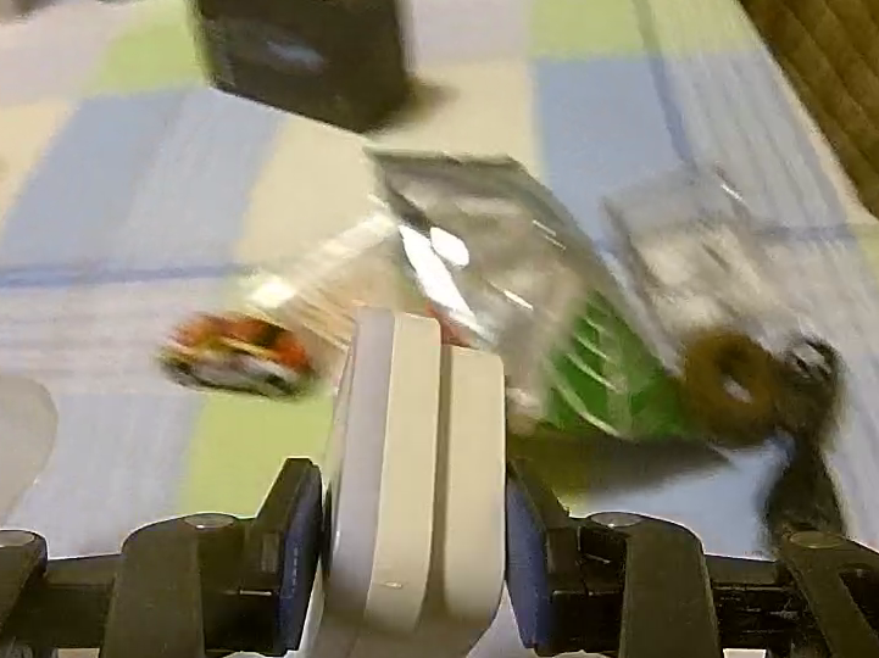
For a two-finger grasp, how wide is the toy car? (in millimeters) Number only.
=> 30
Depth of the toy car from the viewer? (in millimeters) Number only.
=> 348
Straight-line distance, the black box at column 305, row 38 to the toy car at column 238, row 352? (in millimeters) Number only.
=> 196
